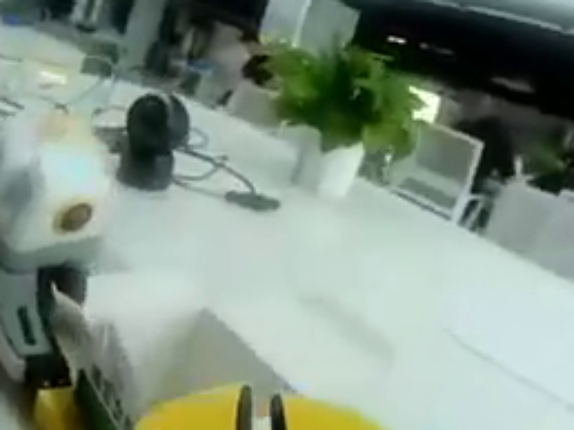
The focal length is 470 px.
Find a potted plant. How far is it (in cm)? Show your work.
Pixel: (341, 92)
Endpoints: (283, 121), (412, 121)
Span in the image = 412 − 283 = 129 px
True span ≈ 26.2 cm
Distance from the camera = focal length × true span / span in the image = 470 × 26.2 / 129 = 95.5 cm
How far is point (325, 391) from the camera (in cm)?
21.1
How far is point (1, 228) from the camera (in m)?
0.239
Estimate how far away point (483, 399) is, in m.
0.364
